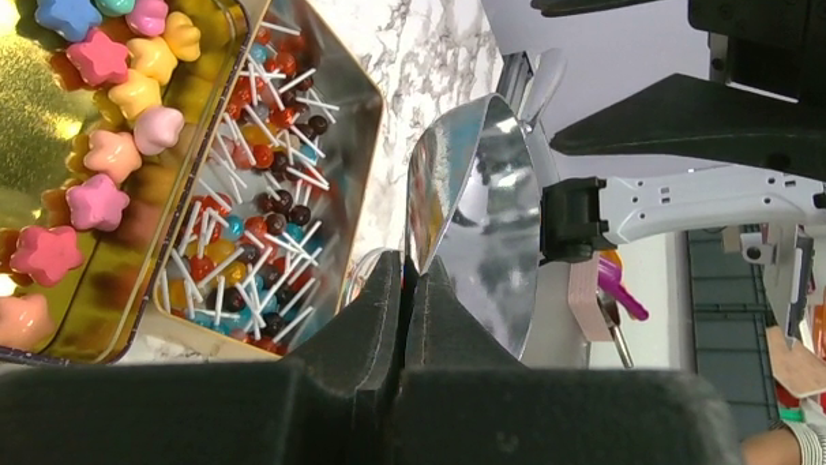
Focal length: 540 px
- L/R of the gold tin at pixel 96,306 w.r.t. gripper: left
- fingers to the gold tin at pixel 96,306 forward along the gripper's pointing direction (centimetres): 2.0
